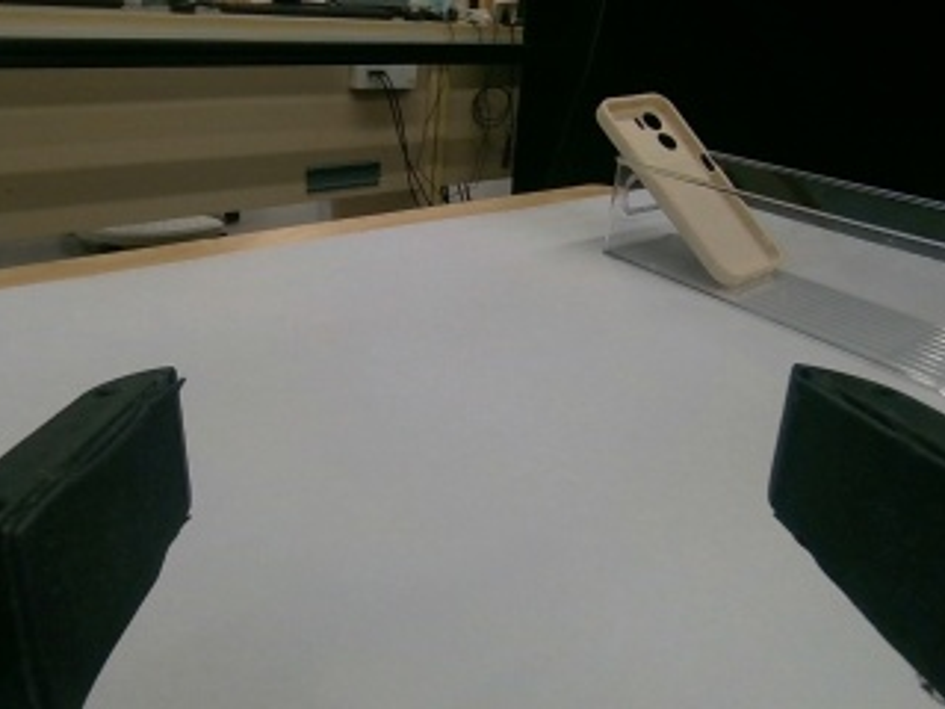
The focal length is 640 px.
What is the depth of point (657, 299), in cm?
42.6
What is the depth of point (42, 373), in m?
0.313
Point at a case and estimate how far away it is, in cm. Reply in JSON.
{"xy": [683, 187], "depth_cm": 46.6}
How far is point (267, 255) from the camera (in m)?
0.469
